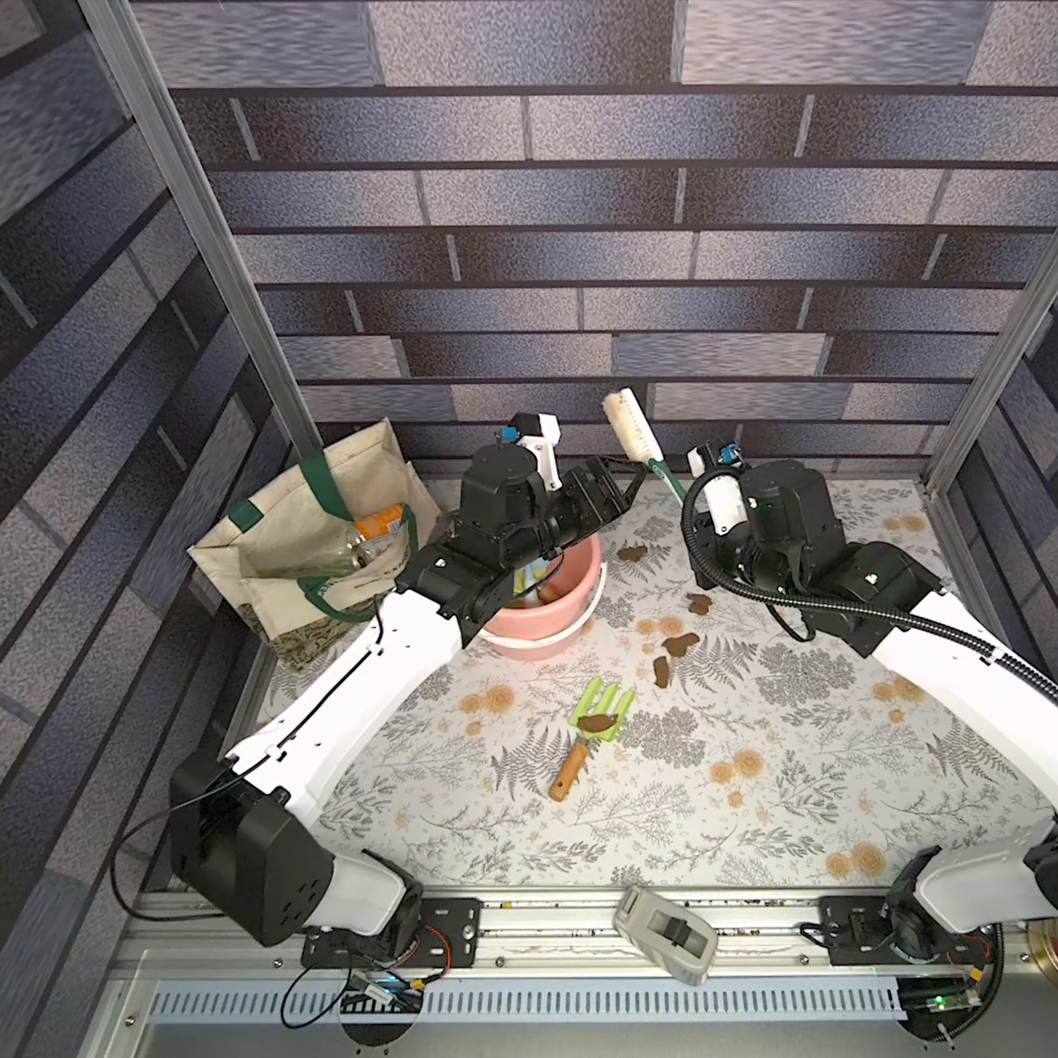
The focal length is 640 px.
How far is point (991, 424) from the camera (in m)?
1.121
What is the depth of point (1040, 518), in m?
0.984
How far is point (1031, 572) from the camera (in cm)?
100.4
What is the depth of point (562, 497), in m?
0.655
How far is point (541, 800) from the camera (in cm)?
85.6
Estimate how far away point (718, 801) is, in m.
0.857
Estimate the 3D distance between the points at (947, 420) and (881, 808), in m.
0.708
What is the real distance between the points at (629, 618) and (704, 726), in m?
0.209
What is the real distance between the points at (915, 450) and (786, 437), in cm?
25.7
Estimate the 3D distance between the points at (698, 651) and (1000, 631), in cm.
53.0
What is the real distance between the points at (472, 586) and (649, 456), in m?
0.278
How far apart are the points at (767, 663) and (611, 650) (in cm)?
24.2
